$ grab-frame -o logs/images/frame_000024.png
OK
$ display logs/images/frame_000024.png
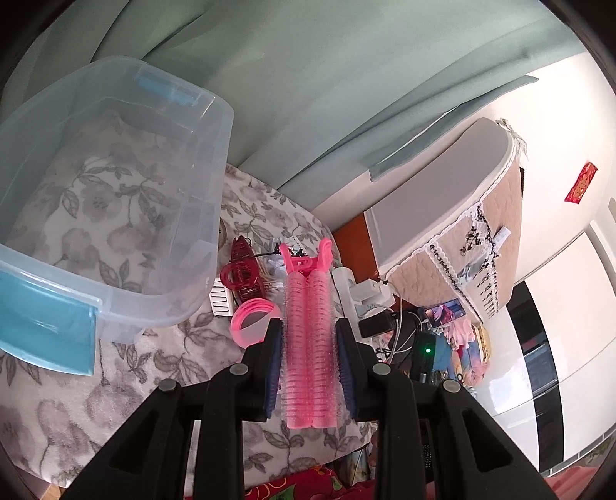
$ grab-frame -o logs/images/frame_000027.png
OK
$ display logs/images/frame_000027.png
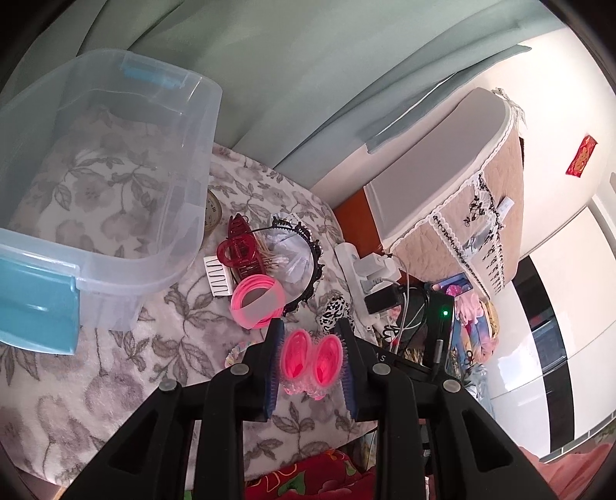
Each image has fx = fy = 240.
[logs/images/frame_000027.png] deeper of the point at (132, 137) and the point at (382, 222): the point at (382, 222)
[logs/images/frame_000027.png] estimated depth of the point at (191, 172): 12.6cm
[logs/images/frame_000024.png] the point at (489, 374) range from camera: 120.7cm
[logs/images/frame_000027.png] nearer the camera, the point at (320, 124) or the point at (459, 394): the point at (459, 394)
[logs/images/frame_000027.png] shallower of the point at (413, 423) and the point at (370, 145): the point at (413, 423)
